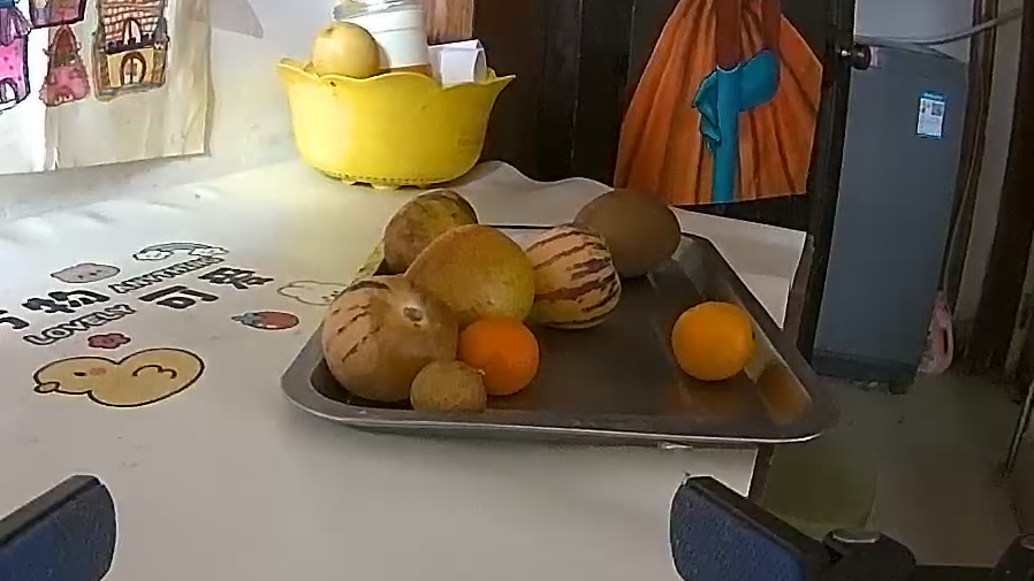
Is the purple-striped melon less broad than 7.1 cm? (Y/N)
Y
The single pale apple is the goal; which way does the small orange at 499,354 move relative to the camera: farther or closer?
farther
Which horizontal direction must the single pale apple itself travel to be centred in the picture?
right
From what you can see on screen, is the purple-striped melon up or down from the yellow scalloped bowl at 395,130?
down
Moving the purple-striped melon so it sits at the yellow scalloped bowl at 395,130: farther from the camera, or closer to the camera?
farther
